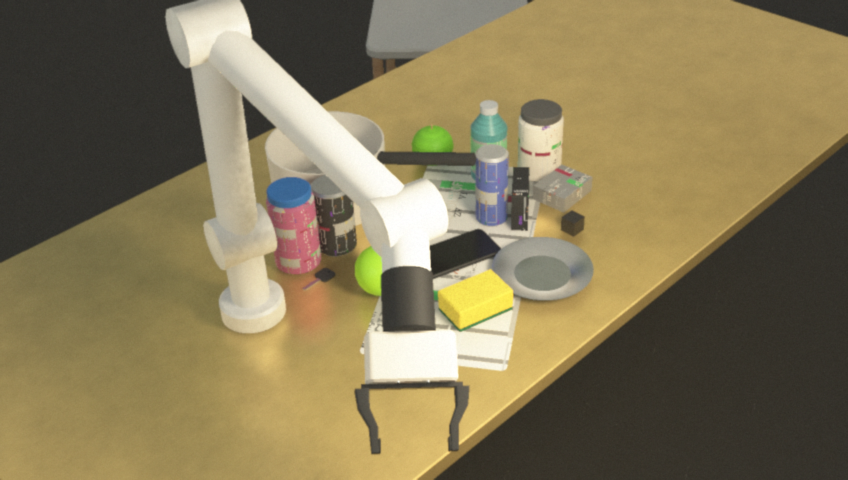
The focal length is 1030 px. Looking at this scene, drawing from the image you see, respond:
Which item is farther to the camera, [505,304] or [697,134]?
[697,134]

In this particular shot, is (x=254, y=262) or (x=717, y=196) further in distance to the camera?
(x=717, y=196)

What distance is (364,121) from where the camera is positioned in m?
1.794

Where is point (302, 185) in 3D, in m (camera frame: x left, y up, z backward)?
(0.186, 0.083, -1.578)

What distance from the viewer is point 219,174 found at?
1.371m

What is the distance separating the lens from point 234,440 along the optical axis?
1.364 meters

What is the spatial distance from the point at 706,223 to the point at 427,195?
670 millimetres

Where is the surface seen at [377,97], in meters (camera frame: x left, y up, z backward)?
(0.094, 0.287, -2.079)

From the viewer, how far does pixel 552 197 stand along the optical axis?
1742 mm

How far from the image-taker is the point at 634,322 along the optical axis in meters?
2.522

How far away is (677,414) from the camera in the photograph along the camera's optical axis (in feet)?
7.476

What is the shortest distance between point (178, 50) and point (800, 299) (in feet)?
6.031

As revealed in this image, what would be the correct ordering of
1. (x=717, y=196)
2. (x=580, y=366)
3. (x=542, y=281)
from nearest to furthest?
1. (x=542, y=281)
2. (x=717, y=196)
3. (x=580, y=366)

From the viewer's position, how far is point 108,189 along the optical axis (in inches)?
120.74

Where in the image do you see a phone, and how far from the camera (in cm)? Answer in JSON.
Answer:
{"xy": [461, 252], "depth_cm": 165.3}

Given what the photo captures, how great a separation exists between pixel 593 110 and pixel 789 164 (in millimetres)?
382

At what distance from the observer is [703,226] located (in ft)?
5.576

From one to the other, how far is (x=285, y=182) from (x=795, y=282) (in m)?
1.563

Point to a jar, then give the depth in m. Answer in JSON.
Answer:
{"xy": [294, 225], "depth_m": 1.571}
